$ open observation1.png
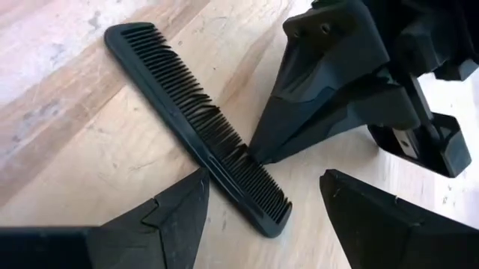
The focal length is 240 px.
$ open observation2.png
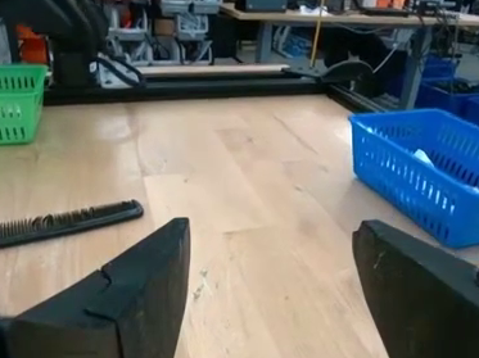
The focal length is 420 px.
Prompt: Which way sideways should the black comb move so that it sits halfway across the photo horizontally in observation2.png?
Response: right

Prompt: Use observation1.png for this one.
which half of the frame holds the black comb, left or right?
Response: left

